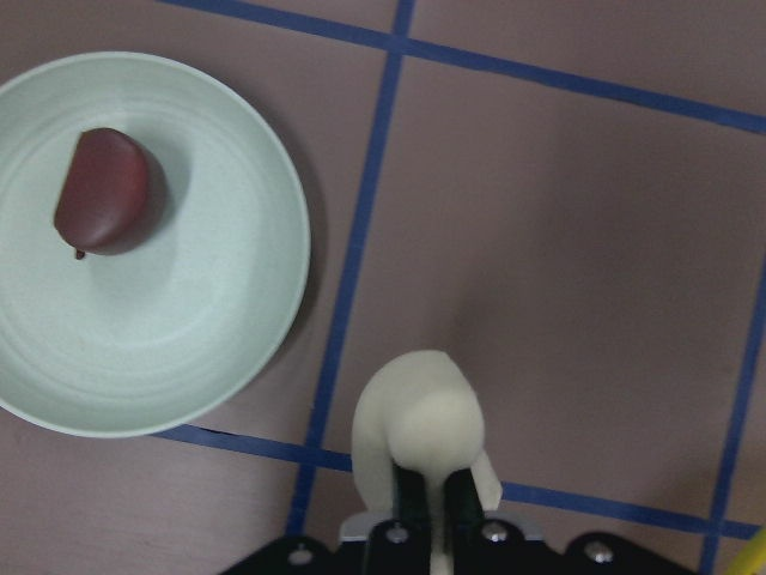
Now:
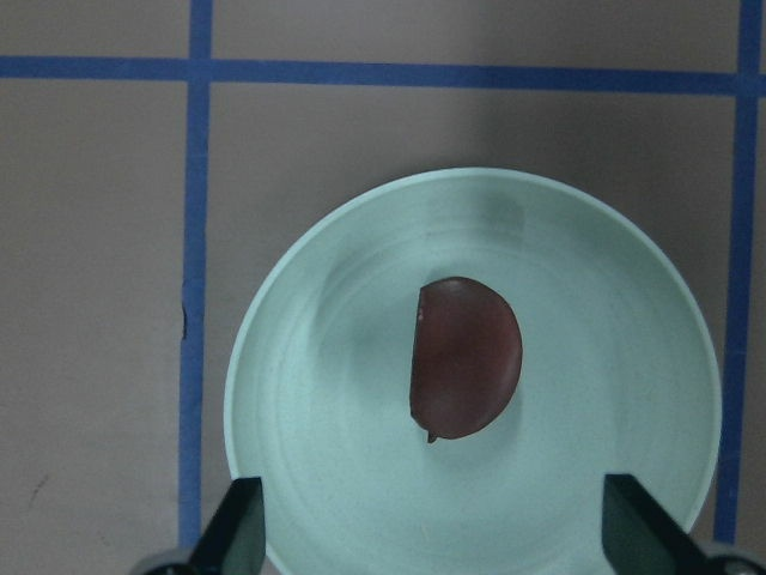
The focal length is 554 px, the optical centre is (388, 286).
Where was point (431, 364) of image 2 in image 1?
[77, 188]
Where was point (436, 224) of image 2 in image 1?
[132, 102]
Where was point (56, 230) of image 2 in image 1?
out of view
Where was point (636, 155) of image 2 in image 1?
[302, 82]
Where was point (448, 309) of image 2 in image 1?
[98, 149]
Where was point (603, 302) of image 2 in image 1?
[253, 186]
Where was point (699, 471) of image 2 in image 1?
[287, 318]
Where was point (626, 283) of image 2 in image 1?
[266, 171]
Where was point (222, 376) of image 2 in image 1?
out of view
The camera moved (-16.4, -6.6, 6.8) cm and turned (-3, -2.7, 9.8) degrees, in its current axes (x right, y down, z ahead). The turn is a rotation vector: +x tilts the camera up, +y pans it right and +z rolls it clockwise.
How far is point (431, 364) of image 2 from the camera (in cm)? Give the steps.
Same point in image 1: (77, 188)
Lens distortion: small
Corrected for the turn = (77, 188) rotated by (3, 2.7, -9.8) degrees = (94, 212)
Parallax in x = 94 - 431 = -337 px
Pixels from centre = 94 - 388 = -294 px
Depth = (focal length * move right - pixels from centre * move ahead) / parallax = (554 * (-16.4) - (-294) * 6.8) / (-337) = (-9085.6 - (-1999.2)) / (-337) = -7086.4 / (-337) = 21.0 cm
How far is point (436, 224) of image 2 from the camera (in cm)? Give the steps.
Same point in image 1: (132, 102)
Lens distortion: small
Corrected for the turn = (132, 102) rotated by (3, 2.7, -9.8) degrees = (129, 118)
Parallax in x = 129 - 436 = -307 px
Pixels from centre = 129 - 388 = -259 px
Depth = (focal length * move right - pixels from centre * move ahead) / parallax = (554 * (-16.4) - (-259) * 6.8) / (-307) = (-9085.6 - (-1761.2)) / (-307) = -7324.4 / (-307) = 23.9 cm
